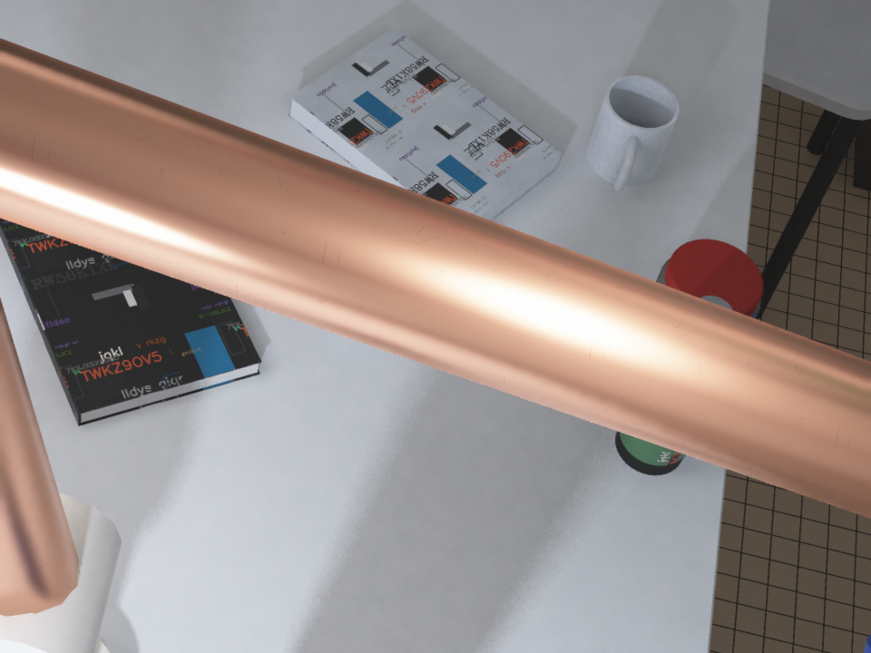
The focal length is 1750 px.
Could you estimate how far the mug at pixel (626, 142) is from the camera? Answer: Around 1.56 m.
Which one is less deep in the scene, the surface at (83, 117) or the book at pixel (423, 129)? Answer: The surface at (83, 117).
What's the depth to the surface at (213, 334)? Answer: Around 1.41 m.
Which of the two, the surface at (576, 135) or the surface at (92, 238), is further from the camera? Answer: The surface at (576, 135).
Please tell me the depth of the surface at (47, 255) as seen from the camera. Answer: Around 1.43 m.
